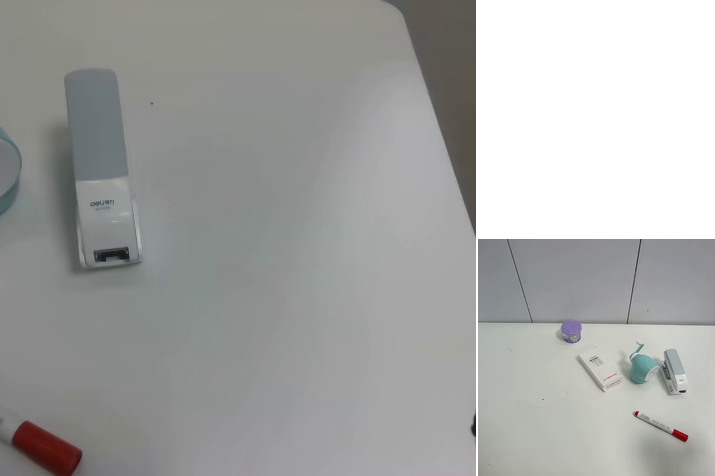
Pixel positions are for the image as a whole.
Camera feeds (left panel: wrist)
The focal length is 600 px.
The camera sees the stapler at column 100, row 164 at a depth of 0.399 metres.
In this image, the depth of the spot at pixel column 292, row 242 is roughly 0.457 metres.
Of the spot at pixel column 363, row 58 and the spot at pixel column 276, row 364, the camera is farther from the spot at pixel column 363, row 58.
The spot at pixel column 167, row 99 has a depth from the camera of 0.535 metres.
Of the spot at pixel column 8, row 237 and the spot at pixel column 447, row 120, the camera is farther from the spot at pixel column 447, row 120.
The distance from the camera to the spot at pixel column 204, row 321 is 0.411 metres.
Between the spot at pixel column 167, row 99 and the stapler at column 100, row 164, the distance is 0.157 metres.
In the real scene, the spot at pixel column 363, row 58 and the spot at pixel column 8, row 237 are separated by 0.372 metres, point to point.
